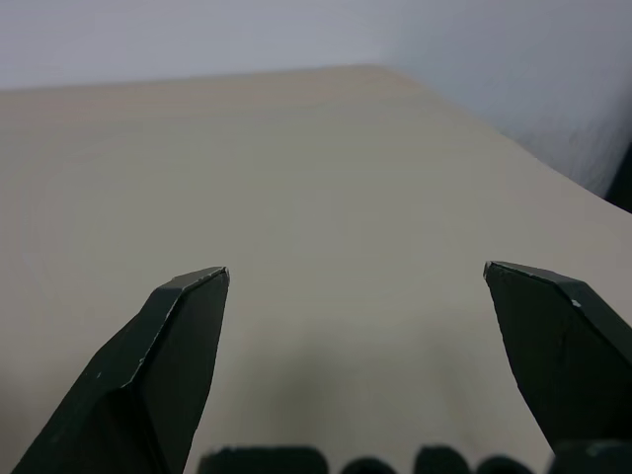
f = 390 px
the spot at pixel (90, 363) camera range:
6.2 centimetres.
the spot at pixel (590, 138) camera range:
84.2 centimetres.
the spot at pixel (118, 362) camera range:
6.1 centimetres.
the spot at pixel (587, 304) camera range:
7.0 centimetres.
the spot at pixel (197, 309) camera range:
8.0 centimetres.
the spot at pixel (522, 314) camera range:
8.5 centimetres.
